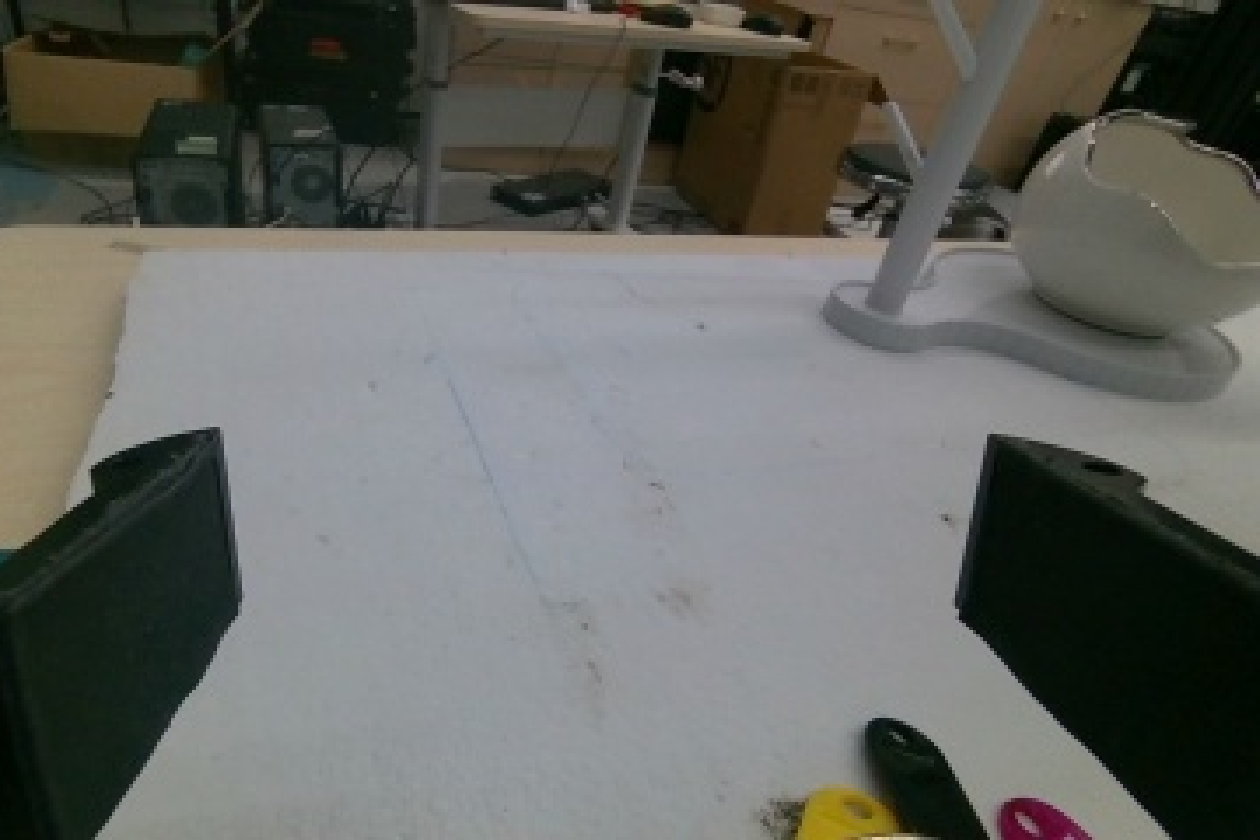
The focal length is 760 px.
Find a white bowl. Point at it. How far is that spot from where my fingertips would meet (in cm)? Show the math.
Where the fingertips would meet: at (586, 470), depth ≈ 11.4 cm
White bowl: at (1135, 232), depth ≈ 39.1 cm
Ahead = object depth - fingertip depth = 39.1 - 11.4 = 27.7 cm
Right of the fingertips ≈ 30.9 cm
Down from the fingertips ≈ -10.5 cm
Straight-line distance = sqrt(ahead^2 + right^2 + down^2) = sqrt(27.7^2 + 30.9^2 + (-10.5)^2) = 42.8 cm
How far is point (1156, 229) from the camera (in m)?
0.385
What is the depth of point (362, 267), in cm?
40.5
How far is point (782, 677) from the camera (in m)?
0.220
